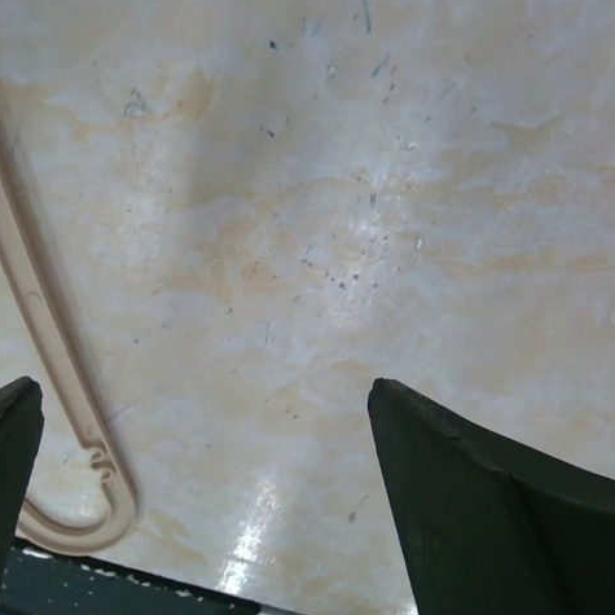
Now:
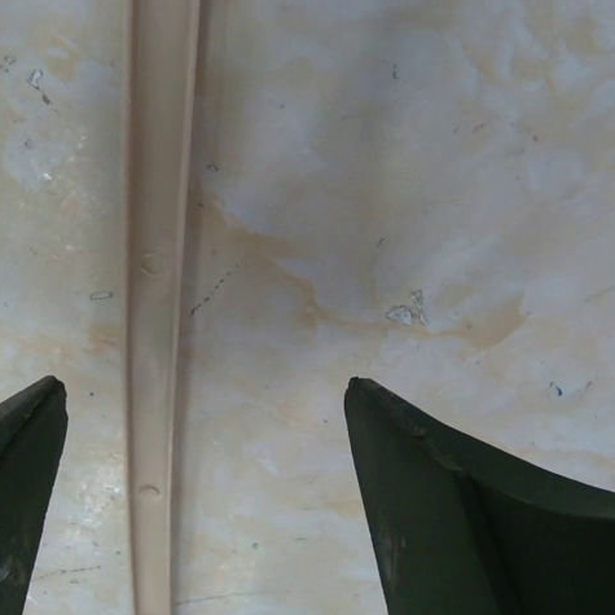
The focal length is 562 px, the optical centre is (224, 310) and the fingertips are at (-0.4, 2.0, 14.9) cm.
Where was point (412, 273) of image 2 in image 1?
[124, 79]
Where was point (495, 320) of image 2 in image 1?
[194, 92]
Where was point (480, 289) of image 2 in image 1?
[172, 73]
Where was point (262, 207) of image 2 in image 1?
[19, 66]
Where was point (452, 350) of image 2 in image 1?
[180, 124]
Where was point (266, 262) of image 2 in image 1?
[38, 103]
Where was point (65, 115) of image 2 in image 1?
out of view
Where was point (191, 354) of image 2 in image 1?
[24, 187]
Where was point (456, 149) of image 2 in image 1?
out of view
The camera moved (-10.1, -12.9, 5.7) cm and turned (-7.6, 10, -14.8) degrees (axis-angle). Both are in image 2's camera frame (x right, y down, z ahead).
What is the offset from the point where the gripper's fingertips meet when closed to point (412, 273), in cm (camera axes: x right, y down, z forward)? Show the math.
In image 1: (124, 79)
Lens distortion: small
Without the rotation = (124, 79) rotated by (7.6, -10, 14.8) degrees = (90, -59)
Disparity in y = -59 − 273 = -332 px
Pixels from centre = -59 − 310 = -369 px
Depth = (focal length × move down − pixels from centre × move ahead) / disparity = (562 × (-12.9) − (-369) × 5.7) / (-332) = (-7249.8 − (-2103.3)) / (-332) = -5146.5 / (-332) = 15.5 cm
Right of the camera = (x − centre x) × depth / focal length = (412 − 224) × 15.5 / 562 = 5.2 cm
Down from the camera = (y − centre y) × depth / focal length = (273 − 310) × 15.5 / 562 = -1.0 cm
Offset = (right, down, depth) − fingertips = (5.2, -1.0, 15.5) − (-0.4, 2.0, 14.9) = (5.6, -3.0, 0.6) cm
Between the fingers? no
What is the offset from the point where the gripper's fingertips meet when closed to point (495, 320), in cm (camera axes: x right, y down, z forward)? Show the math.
In image 1: (194, 92)
Lens distortion: small
Without the rotation = (194, 92) rotated by (7.6, -10, 14.8) degrees = (162, -17)
Disparity in y = -17 − 320 = -337 px
Pixels from centre = -17 − 310 = -327 px
Depth = (focal length × move down − pixels from centre × move ahead) / disparity = (562 × (-12.9) − (-327) × 5.7) / (-337) = (-7249.8 − (-1863.9)) / (-337) = -5385.9 / (-337) = 16.0 cm
Right of the camera = (x − centre x) × depth / focal length = (495 − 224) × 16.0 / 562 = 7.7 cm
Down from the camera = (y − centre y) × depth / focal length = (320 − 310) × 16.0 / 562 = 0.3 cm
Offset = (right, down, depth) − fingertips = (7.7, 0.3, 16.0) − (-0.4, 2.0, 14.9) = (8.1, -1.7, 1.1) cm
Between the fingers? no
